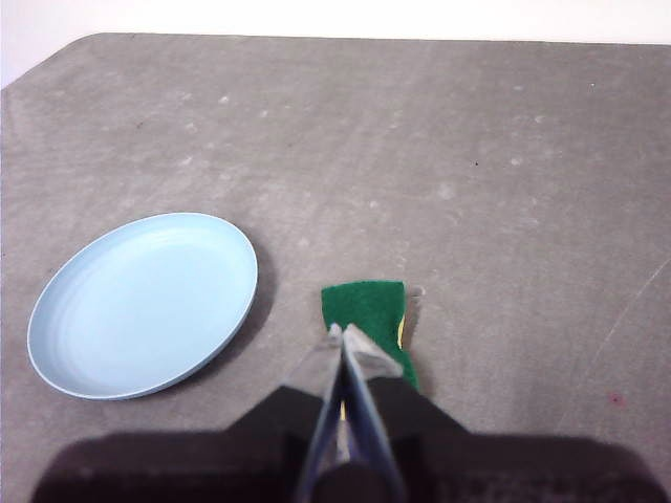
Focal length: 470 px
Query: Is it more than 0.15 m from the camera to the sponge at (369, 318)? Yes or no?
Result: yes
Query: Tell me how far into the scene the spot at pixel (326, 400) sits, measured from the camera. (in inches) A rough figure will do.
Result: 4 in.
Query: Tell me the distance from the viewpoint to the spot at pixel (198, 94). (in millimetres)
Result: Estimated at 707 mm.
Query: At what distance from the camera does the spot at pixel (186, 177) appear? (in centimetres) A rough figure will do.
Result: Estimated at 57 cm.
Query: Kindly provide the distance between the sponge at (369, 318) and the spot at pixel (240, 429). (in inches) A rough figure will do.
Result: Looks like 11 in.
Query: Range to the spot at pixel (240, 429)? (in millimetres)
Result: Around 77 mm.
